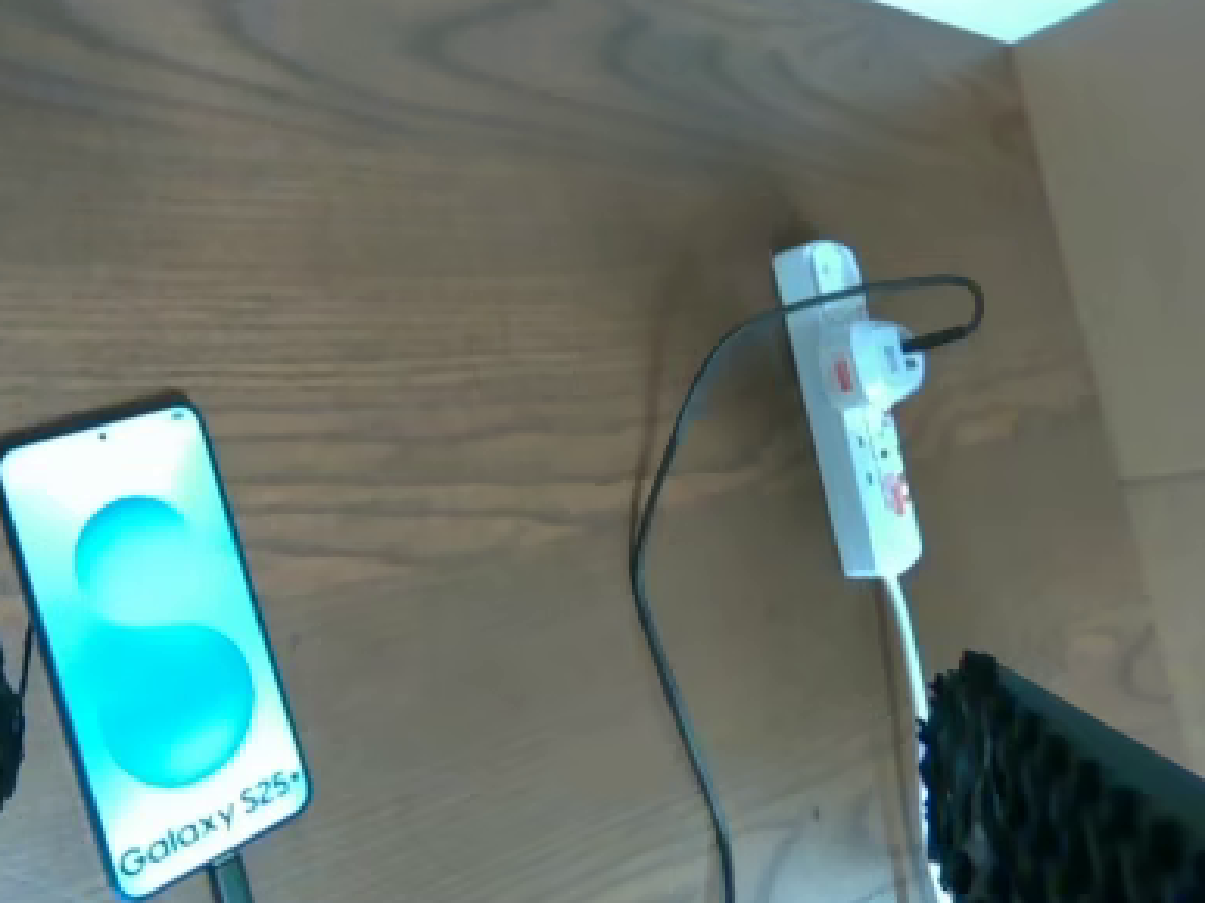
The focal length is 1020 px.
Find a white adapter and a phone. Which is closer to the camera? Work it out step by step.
White adapter: at (860, 375), depth ~ 57.2 cm
Phone: at (107, 477), depth ~ 35.2 cm
Depths: 35.2 < 57.2
Answer: phone
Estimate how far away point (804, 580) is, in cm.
58.6
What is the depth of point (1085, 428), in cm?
86.1
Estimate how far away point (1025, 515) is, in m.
0.76
